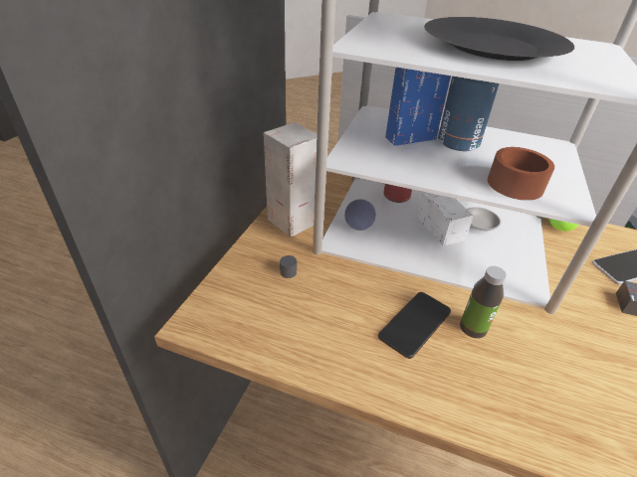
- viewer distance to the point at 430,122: 32.0 inches
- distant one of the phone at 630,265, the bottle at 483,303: The phone
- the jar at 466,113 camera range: 29.9 inches
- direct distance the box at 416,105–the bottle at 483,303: 14.7 inches
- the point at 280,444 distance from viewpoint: 50.8 inches
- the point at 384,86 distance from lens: 50.3 inches
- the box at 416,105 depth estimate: 30.5 inches
